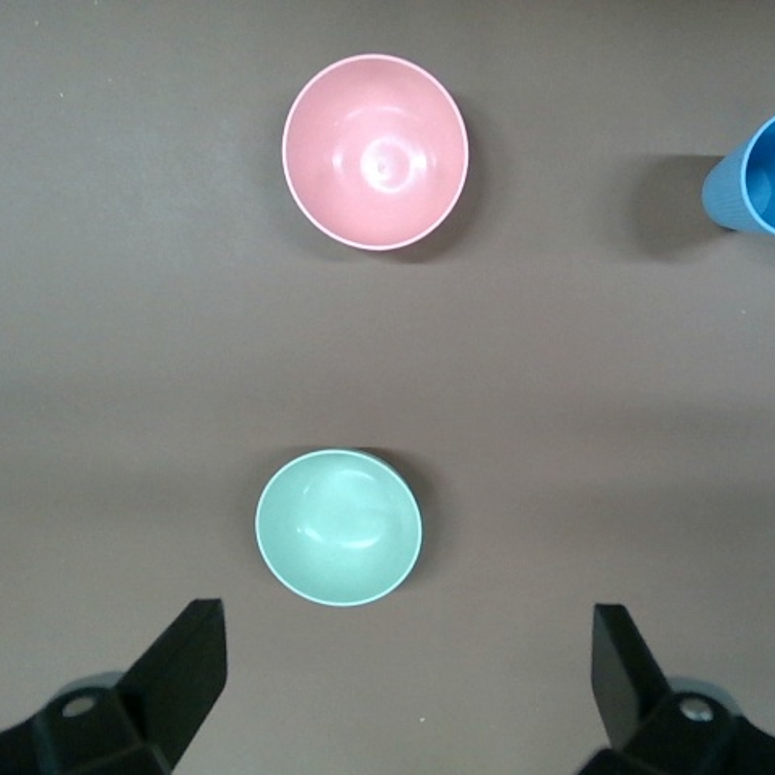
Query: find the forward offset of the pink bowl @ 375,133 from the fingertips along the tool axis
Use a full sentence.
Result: The remaining forward travel before the fingers are even with the pink bowl @ 375,133 is 35.0 centimeters.
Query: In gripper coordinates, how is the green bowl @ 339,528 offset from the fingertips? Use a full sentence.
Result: Measured from the fingertips in the end effector's frame, the green bowl @ 339,528 lies 8.9 centimeters to the left, 11.0 centimeters down and 38.6 centimeters forward.
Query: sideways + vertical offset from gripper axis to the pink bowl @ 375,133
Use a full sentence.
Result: The sideways and vertical offset from the gripper's axis to the pink bowl @ 375,133 is 4.9 centimeters to the left and 22.1 centimeters up.
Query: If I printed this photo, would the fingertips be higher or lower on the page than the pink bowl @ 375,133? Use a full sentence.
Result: The fingertips are lower in the photo.
